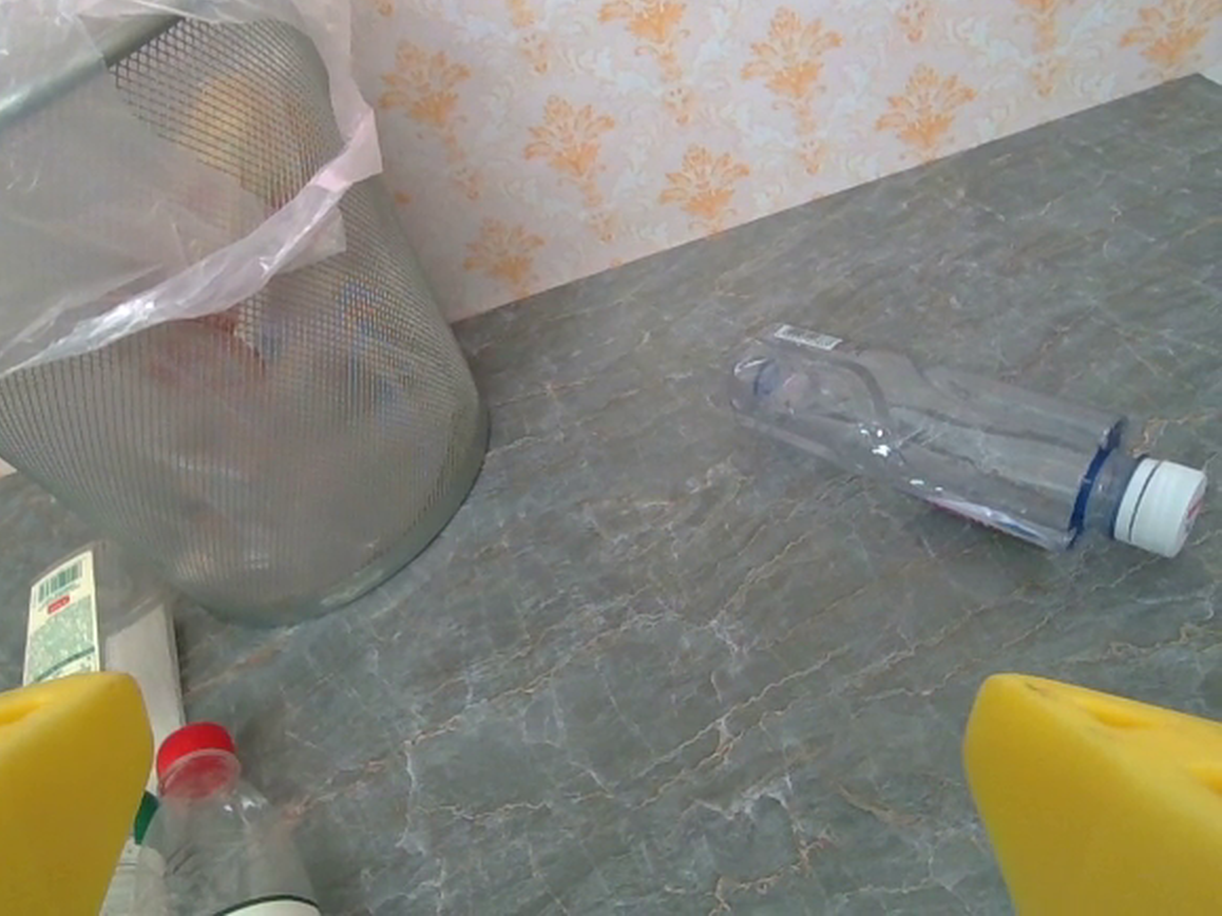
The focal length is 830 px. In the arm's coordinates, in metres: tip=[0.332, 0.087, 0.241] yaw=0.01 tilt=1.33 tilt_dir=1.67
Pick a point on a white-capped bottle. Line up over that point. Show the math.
White-capped bottle: at (1037, 467)
Spot straight below the gripper: below the image
Offset right in the image ~ 0.116 m
Offset up in the image ~ 0.161 m
Image right, in the arm's axes = (cos(yaw), sin(yaw)) = (cos(0.01), sin(0.01)) = (1.000, 0.010)
Image up, in the arm's axes = (-sin(yaw), cos(yaw)) = (-0.010, 1.000)
Move = offset right * image right + offset up * image up = 0.116 * (1.000, 0.010) + 0.161 * (-0.010, 1.000) = (0.114, 0.162) m
Target = tip + move = (0.332, 0.087) + (0.114, 0.162) = (0.446, 0.249) m
Length of the move = sqrt(0.114**2 + 0.162**2) = 0.198 m
Lined up before moving (within 0.02 m)? 0.198 >= 0.02, so no
